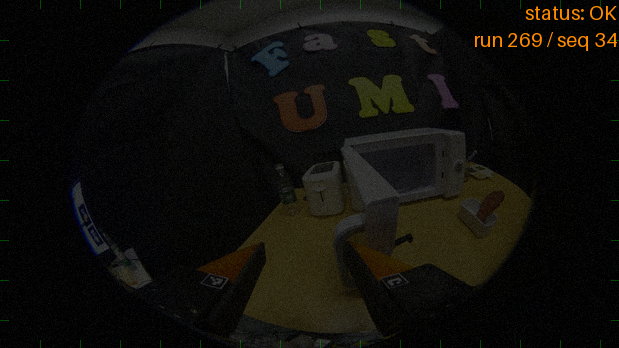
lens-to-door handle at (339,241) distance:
14.6cm
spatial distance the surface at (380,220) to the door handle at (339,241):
5.1cm
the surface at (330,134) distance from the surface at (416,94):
61.8cm
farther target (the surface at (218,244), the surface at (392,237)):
the surface at (218,244)
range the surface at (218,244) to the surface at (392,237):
85.6cm
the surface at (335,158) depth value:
81.5cm
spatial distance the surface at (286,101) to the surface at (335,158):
45.0cm
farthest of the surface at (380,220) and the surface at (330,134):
the surface at (330,134)
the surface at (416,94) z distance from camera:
64.0cm
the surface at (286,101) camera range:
77.2cm
